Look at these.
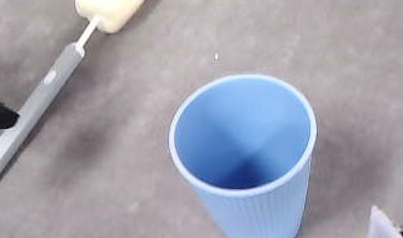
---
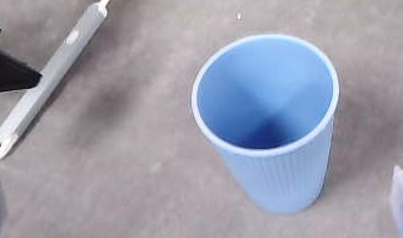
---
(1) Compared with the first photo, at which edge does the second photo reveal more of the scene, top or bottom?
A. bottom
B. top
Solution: A
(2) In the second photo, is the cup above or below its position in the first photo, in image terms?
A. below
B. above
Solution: B
